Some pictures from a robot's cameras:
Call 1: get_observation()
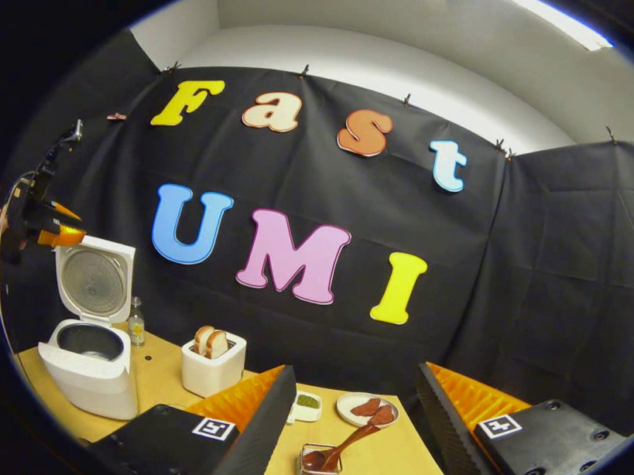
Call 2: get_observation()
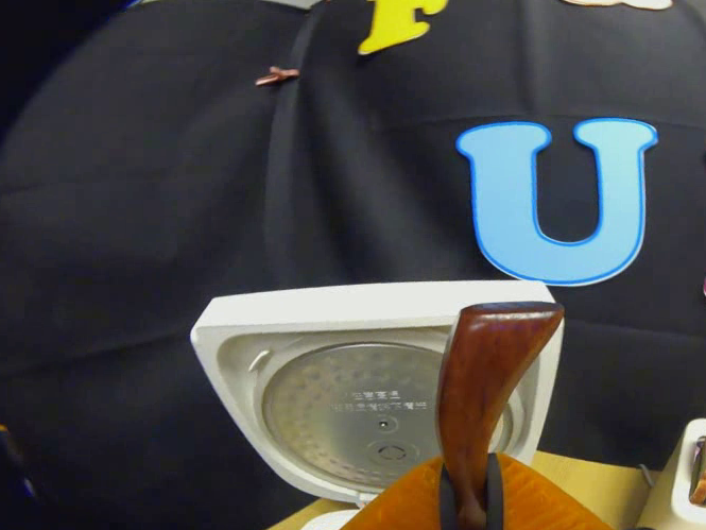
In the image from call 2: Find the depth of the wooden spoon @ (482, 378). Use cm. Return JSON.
{"estimate_cm": 8.3}

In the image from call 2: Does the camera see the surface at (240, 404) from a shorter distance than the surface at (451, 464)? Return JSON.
{"estimate": false}

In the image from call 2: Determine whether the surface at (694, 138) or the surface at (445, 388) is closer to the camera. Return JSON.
{"estimate": "surface at (445, 388)"}

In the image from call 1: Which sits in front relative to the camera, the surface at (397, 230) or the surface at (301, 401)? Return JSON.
{"estimate": "surface at (301, 401)"}

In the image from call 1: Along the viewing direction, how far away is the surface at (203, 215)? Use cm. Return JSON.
{"estimate_cm": 86.7}

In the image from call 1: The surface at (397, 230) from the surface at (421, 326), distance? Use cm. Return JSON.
{"estimate_cm": 45.2}

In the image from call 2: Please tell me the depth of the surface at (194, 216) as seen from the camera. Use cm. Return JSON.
{"estimate_cm": 77.0}

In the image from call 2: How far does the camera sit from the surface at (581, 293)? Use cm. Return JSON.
{"estimate_cm": 45.0}

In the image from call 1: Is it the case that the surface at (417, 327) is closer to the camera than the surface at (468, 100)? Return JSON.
{"estimate": true}

